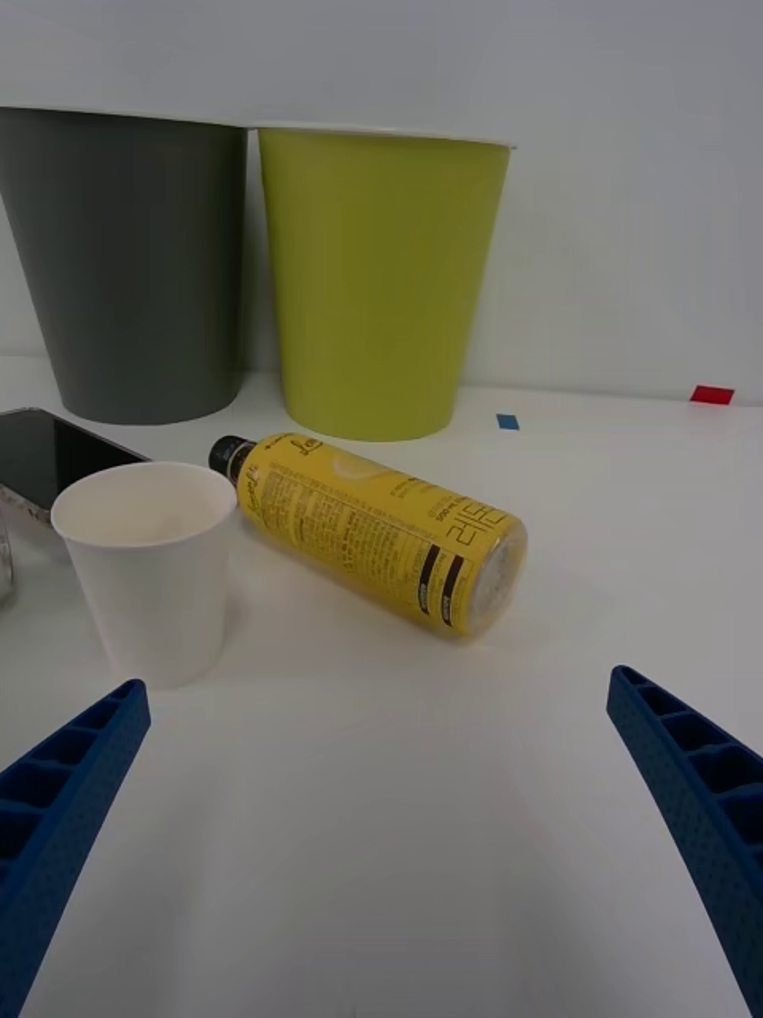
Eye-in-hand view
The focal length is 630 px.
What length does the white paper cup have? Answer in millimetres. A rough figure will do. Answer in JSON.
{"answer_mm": 100}
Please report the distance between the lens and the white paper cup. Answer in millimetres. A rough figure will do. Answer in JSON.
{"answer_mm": 235}
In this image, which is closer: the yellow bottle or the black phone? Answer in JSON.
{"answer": "yellow bottle"}
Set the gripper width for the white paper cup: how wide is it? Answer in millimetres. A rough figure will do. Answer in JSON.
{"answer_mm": 63}
